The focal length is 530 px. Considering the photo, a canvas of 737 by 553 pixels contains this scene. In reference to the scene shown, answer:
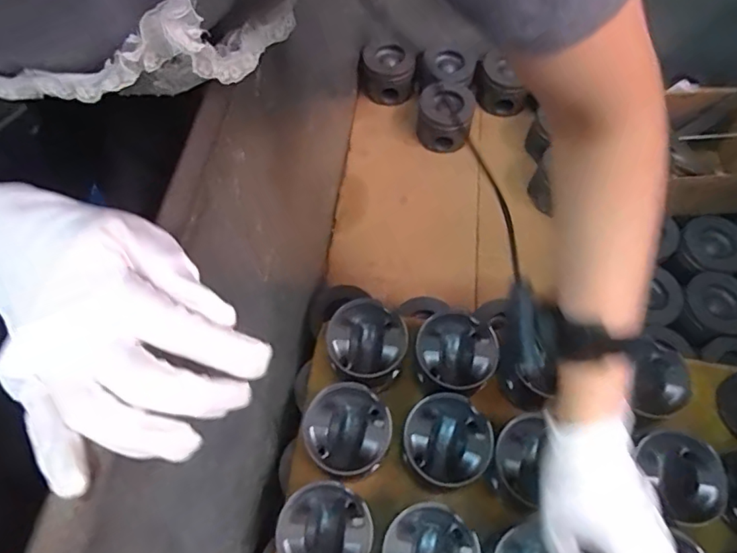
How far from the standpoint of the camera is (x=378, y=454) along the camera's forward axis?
541 mm

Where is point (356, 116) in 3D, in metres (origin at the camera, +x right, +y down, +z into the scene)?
(-0.021, -0.276, 0.908)

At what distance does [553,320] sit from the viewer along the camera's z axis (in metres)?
0.394

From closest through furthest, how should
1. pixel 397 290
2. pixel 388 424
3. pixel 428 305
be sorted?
pixel 388 424 → pixel 428 305 → pixel 397 290

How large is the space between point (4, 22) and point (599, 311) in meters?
0.376

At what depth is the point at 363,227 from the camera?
0.828 metres

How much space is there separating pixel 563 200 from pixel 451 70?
22.72 inches

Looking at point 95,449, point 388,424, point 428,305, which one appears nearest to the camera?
point 95,449

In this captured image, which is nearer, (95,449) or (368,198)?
(95,449)

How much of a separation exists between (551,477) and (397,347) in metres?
0.221

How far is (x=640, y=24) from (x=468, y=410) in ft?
1.294

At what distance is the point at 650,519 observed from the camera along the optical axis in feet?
1.334

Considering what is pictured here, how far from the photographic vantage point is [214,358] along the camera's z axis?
0.260m

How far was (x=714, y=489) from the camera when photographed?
52.6 centimetres

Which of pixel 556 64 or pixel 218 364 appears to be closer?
pixel 218 364

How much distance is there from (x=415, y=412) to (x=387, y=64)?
0.600 meters

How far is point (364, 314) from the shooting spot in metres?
0.629

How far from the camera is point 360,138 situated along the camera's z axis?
89.3cm

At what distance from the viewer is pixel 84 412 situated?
0.779ft

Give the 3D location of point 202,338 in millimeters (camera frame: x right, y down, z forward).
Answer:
(-80, 30, 257)

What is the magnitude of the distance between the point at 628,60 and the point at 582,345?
0.186 meters

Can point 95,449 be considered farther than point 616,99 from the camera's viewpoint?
No

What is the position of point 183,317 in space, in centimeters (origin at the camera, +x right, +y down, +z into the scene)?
(-8.7, 1.9, 25.3)
